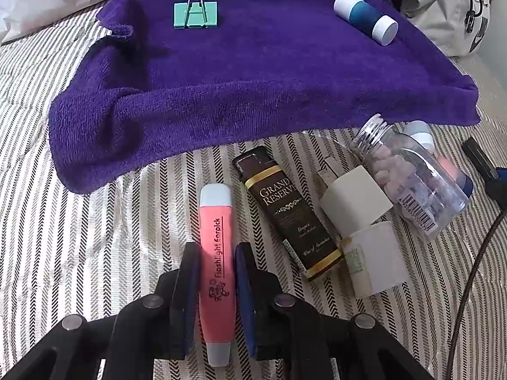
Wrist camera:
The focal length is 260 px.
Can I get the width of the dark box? 2cm.
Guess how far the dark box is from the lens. 13cm.
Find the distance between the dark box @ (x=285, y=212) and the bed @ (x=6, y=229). 17cm.
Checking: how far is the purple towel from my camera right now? 13cm.
